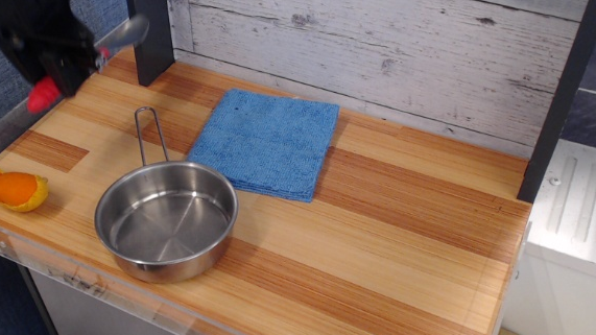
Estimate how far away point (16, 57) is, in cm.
44.1
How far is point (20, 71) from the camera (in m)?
0.458
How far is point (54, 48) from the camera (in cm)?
42.2
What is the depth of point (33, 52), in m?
0.456
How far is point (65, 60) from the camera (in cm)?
42.4
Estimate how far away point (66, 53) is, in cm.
42.3
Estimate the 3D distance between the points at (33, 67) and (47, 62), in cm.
4.4
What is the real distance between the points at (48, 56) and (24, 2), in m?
0.042
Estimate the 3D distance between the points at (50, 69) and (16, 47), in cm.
2.9
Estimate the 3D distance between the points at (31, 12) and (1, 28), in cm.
4.8
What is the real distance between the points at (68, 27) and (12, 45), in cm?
5.0
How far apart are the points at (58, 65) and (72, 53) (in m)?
0.012
